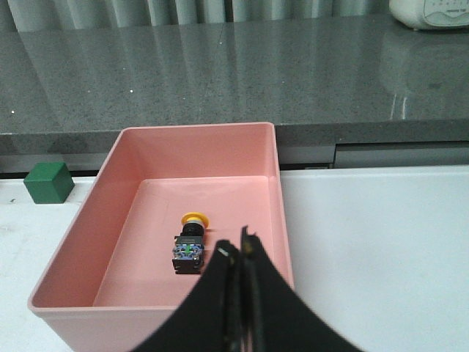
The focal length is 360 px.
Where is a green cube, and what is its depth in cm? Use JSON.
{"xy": [49, 183], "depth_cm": 56.7}
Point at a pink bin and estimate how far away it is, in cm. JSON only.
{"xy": [110, 286], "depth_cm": 45.1}
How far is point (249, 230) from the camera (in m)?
0.514
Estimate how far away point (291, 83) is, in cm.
69.4
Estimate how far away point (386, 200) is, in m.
0.550
